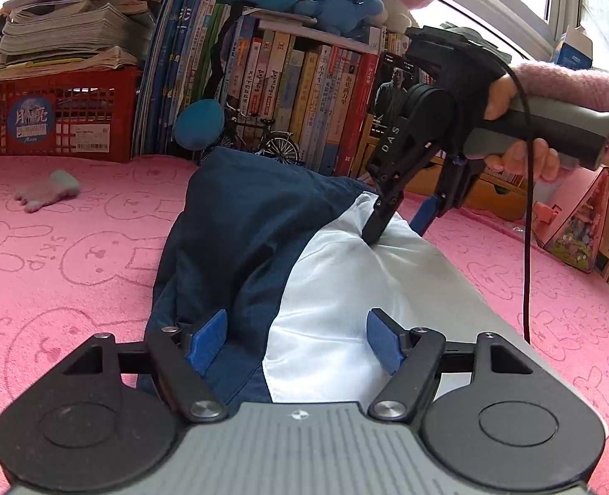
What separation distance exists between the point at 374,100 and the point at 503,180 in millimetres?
383

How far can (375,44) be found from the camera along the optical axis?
0.467m

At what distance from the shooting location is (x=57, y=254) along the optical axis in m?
0.185

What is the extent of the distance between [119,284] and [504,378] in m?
0.213

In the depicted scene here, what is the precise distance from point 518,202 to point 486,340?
2.359 ft

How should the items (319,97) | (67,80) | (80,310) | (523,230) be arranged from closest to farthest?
1. (80,310)
2. (67,80)
3. (319,97)
4. (523,230)

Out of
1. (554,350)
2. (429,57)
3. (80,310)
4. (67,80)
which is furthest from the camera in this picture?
(67,80)

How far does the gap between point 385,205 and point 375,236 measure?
0.073 feet

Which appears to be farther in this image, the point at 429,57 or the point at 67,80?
the point at 67,80

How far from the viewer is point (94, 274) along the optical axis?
0.598 ft

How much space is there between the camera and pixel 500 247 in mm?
456

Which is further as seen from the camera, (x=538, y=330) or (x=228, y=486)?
(x=538, y=330)

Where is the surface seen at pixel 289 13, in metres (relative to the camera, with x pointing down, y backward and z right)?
(-0.356, -0.378, -0.021)

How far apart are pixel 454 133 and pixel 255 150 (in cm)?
32.9

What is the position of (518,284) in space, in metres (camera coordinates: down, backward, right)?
(0.051, -0.349, 0.290)

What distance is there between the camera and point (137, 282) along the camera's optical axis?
0.626ft

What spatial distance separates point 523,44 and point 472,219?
62.9cm

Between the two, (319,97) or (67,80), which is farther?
(319,97)

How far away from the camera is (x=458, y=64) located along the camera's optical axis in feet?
0.558

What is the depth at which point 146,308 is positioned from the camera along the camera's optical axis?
17.4cm

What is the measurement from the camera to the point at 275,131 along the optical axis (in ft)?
1.591

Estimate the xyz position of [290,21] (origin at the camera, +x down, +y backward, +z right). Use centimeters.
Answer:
(-35.3, -39.5, -2.1)

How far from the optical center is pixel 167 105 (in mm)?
381
